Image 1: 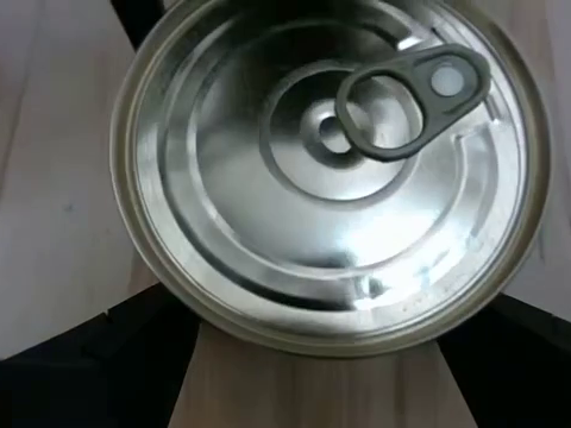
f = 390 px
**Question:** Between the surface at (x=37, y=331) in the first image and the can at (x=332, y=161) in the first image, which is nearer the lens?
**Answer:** The can at (x=332, y=161) in the first image.

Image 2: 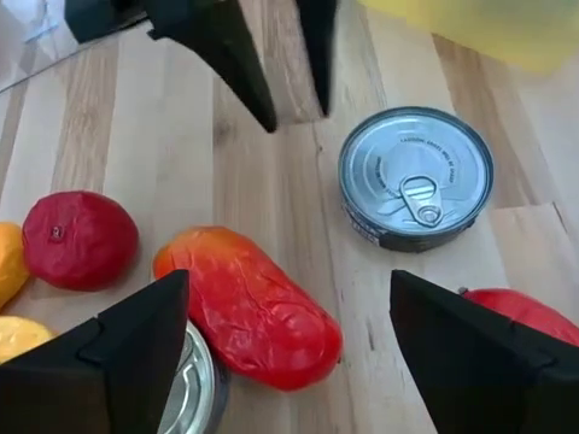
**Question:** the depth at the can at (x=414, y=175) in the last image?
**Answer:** Around 23.2 centimeters.

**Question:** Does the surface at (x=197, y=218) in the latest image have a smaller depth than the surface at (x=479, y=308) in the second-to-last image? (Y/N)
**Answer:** N.

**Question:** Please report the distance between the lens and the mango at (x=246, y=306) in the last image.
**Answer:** Around 19.2 centimeters.

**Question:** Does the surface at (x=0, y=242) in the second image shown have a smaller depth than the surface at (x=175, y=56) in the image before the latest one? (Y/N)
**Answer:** N.

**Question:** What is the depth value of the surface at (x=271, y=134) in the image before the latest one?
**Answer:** Around 7.7 centimeters.

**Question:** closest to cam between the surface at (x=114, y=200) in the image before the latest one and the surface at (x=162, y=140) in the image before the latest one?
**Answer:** The surface at (x=162, y=140) in the image before the latest one.

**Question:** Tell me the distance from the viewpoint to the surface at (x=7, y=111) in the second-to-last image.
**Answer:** Around 11.9 centimeters.

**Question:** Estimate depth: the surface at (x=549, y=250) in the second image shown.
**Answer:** Around 24.2 centimeters.

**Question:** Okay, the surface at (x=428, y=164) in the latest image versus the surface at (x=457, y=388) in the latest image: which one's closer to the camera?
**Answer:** The surface at (x=457, y=388) in the latest image.

